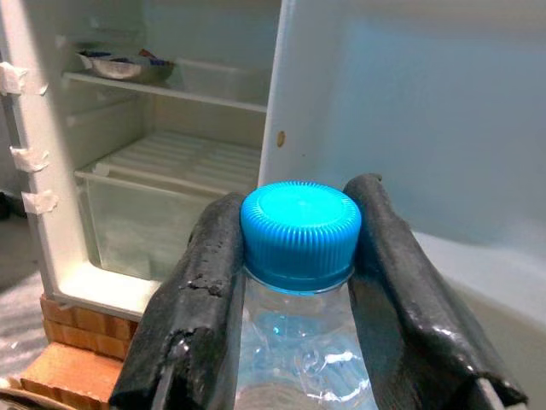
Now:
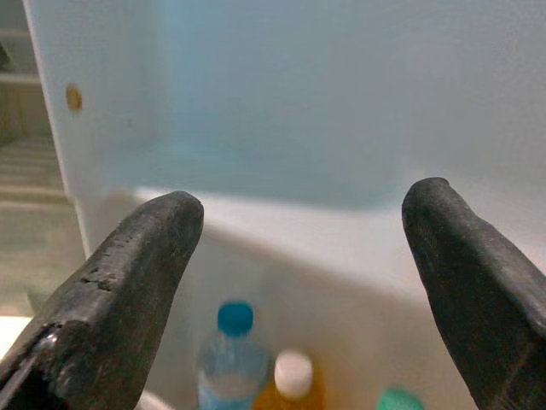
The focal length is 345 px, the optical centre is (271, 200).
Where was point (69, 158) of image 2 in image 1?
[266, 177]
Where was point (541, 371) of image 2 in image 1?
on the gripper
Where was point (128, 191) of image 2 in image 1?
hidden
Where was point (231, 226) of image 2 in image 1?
hidden
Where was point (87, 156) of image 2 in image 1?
[276, 177]
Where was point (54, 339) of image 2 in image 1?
on the gripper
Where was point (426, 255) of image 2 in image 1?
on the gripper
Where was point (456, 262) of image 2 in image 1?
on the gripper
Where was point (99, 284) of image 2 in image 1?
on the gripper
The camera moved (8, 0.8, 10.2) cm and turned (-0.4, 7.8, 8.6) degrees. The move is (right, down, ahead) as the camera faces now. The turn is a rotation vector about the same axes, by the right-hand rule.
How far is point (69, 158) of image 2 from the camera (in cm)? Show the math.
In image 1: (266, 177)
Lens distortion: small
Corrected for the turn = (266, 177) rotated by (0.4, -7.8, -8.6) degrees = (215, 179)
Shift in x = 215 - 69 = 146 px
Pixels from centre = 215 - 271 = -56 px
Depth = (focal length * move right - pixels from centre * move ahead) / shift = (345 * 8 - (-56) * 10.2) / 146 = (2760 - (-571.2)) / 146 = 3331.2 / 146 = 22.8 cm
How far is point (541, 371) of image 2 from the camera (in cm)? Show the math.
In image 1: it moves with the camera, so can't triangulate
Depth ~ 5.3 cm
